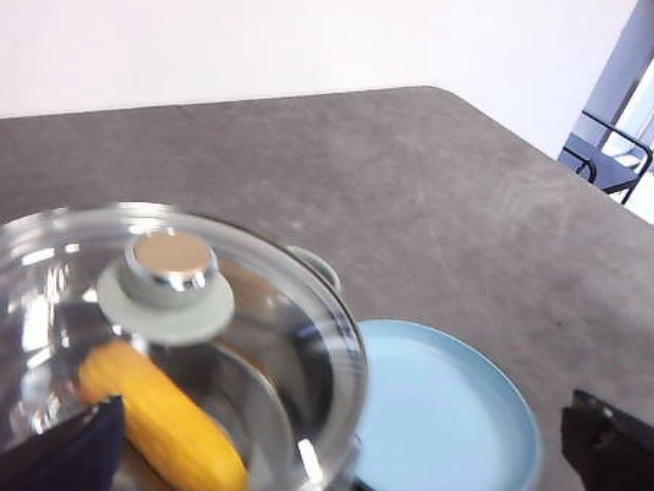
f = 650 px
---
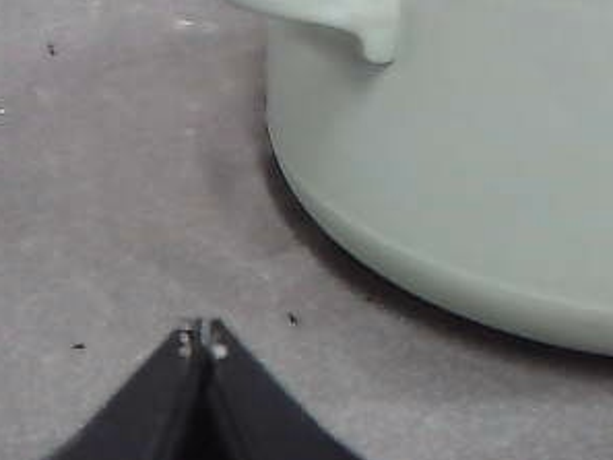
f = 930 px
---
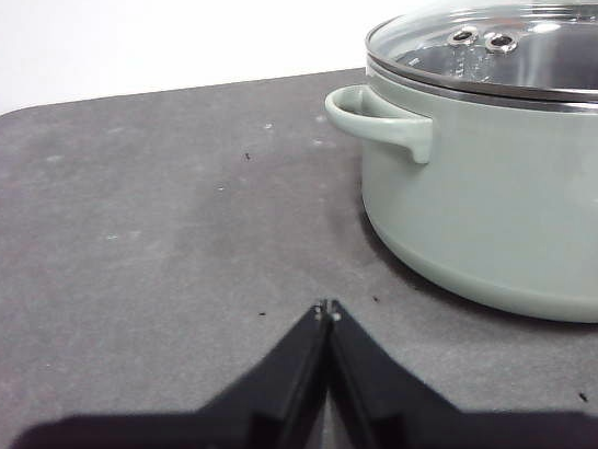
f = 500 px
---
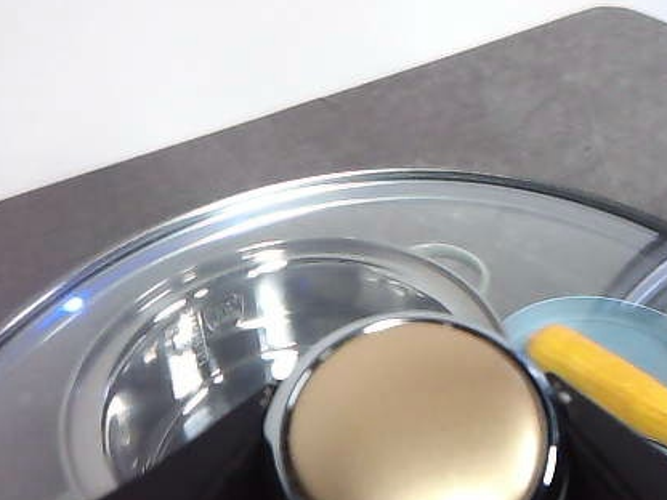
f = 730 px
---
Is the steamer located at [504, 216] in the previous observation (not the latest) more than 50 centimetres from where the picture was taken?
no
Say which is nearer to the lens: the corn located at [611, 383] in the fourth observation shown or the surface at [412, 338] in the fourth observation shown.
the surface at [412, 338] in the fourth observation shown
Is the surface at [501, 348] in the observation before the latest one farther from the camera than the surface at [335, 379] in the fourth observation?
yes
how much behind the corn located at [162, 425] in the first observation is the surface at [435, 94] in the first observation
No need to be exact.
around 82 centimetres
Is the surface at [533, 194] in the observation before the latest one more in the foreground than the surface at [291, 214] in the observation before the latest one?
yes
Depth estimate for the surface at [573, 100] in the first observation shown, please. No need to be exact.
around 165 centimetres
